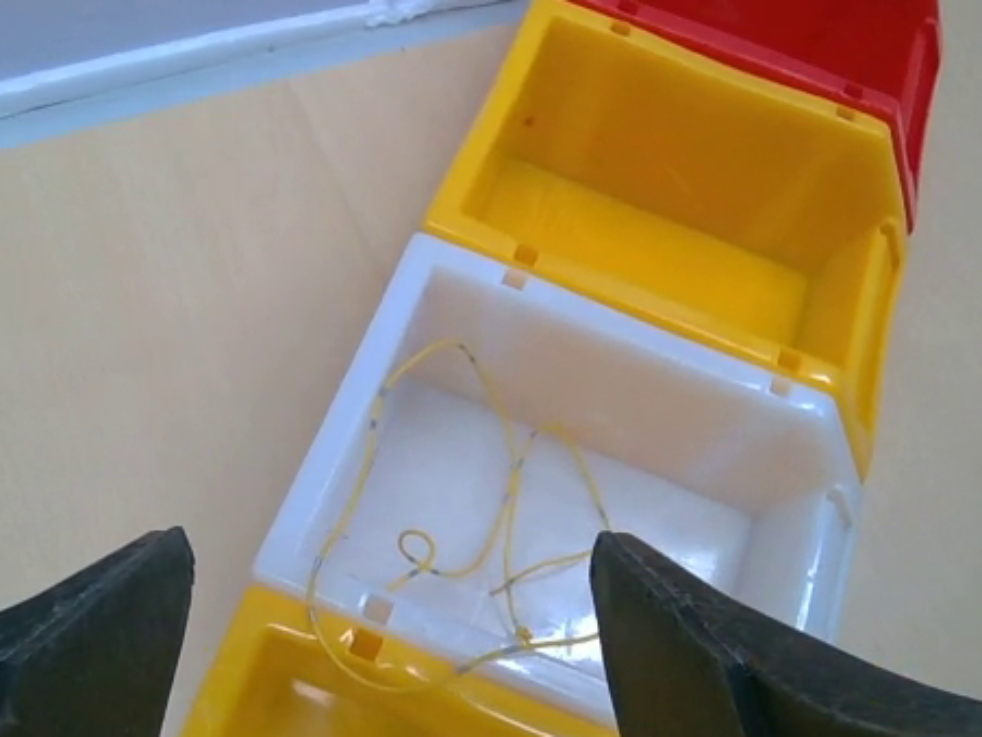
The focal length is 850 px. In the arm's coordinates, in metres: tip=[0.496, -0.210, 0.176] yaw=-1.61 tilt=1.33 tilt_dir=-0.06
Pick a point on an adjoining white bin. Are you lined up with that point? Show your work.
Adjoining white bin: at (718, 459)
Spot straight below the gripper: (368, 654)
Gap right in the picture ≈ 0.126 m
Gap up in the picture ≈ 0.081 m
Picture right, in the arm's axes = (cos(yaw), sin(yaw)) = (cos(-1.61), sin(-1.61)) = (-0.039, -0.999)
Picture up, in the arm's axes = (-sin(yaw), cos(yaw)) = (0.999, -0.039)
Move = gap right · picture right + gap up · picture up = 0.126 · (-0.039, -0.999) + 0.081 · (0.999, -0.039) = (0.076, -0.129) m
Target = tip + move = (0.496, -0.210) + (0.076, -0.129) = (0.572, -0.339) m
Distance to move = √(0.076² + (-0.129)²) = 0.150 m
Lined up (within 0.02 m)? 0.150 ≥ 0.02, so no
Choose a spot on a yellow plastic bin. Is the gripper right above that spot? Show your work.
Yellow plastic bin: at (718, 203)
Spot straight below the gripper: (368, 654)
Gap right in the picture ≈ 0.146 m
Gap up in the picture ≈ 0.204 m
Picture right, in the arm's axes = (cos(yaw), sin(yaw)) = (cos(-1.61), sin(-1.61)) = (-0.039, -0.999)
Picture up, in the arm's axes = (-sin(yaw), cos(yaw)) = (0.999, -0.039)
Move = gap right · picture right + gap up · picture up = 0.146 · (-0.039, -0.999) + 0.204 · (0.999, -0.039) = (0.198, -0.154) m
Target = tip + move = (0.496, -0.210) + (0.198, -0.154) = (0.694, -0.364) m
Distance to move = √(0.198² + (-0.154)²) = 0.251 m
Lined up (within 0.02 m)? 0.251 ≥ 0.02, so no
